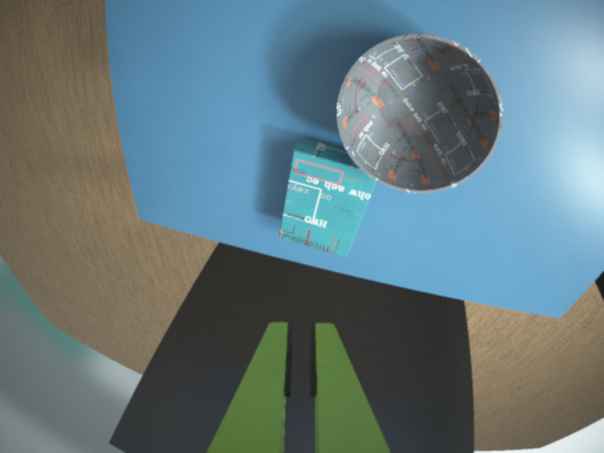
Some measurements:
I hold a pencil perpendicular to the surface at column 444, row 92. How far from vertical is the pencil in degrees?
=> 0°
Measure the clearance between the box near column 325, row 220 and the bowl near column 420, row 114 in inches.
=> 0.4 in
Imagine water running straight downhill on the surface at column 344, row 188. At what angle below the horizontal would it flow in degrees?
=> 0°
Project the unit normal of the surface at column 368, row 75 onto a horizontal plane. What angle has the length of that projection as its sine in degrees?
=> 51°
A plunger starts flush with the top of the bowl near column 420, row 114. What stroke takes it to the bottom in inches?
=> 2.0 in
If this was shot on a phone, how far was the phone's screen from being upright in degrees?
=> 48°
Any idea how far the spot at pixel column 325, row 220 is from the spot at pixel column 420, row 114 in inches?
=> 5.1 in
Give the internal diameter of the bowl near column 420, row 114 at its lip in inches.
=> 4.4 in
